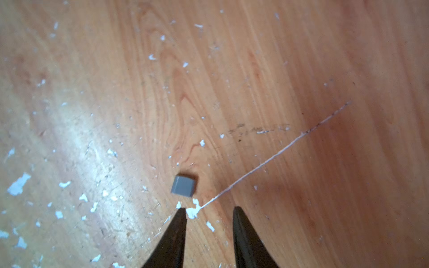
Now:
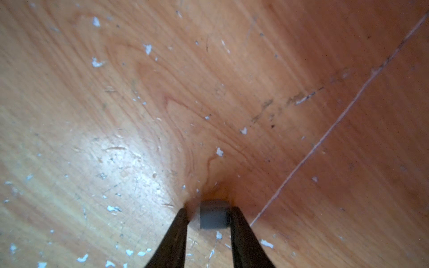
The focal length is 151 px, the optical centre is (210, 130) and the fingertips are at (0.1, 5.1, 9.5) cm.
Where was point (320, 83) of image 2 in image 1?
[272, 127]
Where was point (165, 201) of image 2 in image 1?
[152, 163]
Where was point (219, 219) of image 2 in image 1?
[185, 192]
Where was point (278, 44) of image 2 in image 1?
[256, 95]
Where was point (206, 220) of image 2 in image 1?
[175, 189]
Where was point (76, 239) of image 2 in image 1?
[69, 165]
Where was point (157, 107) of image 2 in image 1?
[175, 98]
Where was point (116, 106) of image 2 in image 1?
[151, 86]
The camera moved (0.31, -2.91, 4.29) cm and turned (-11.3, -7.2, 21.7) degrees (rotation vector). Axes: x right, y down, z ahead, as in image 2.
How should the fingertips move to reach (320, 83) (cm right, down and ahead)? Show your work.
Match in image 1: (272, 127)
Lens distortion: small
With the camera's turn undone = (272, 127) rotated by (11.3, 7.2, -21.7) degrees = (286, 67)
Parallax in x = 286 - 320 = -34 px
Pixels from centre = 286 - 210 = 76 px
Depth = (focal length * move right - pixels from centre * move ahead) / parallax = (151 * 0.31 - 76 * 4.29) / (-34) = (46.81 - 326.04) / (-34) = -279.23 / (-34) = 8.2 cm
Right of the camera ~ 6.0 cm
Down from the camera ~ -2.4 cm
From the fingertips = (right, down, depth) - fingertips = (6.0, -2.4, 8.2) - (0.1, 5.1, 9.5) = (5.9, -7.5, -1.3) cm
Is that point where the fingertips would close? no
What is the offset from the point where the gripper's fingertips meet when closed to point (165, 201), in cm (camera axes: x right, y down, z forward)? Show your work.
Match in image 1: (152, 163)
Lens distortion: small
With the camera's turn undone = (152, 163) rotated by (11.3, 7.2, -21.7) degrees = (184, 147)
Parallax in y = 147 - 201 = -54 px
Pixels from centre = 147 - 130 = 17 px
Depth = (focal length * move down - pixels from centre * move ahead) / parallax = (151 * (-2.91) - 17 * 4.29) / (-54) = (-439.41 - 72.93) / (-54) = -512.34 / (-54) = 9.5 cm
Right of the camera ~ -2.8 cm
Down from the camera ~ 4.2 cm
From the fingertips = (right, down, depth) - fingertips = (-2.8, 4.2, 9.5) - (0.1, 5.1, 9.5) = (-2.9, -0.9, 0.0) cm
Is that point where the fingertips would close? maybe
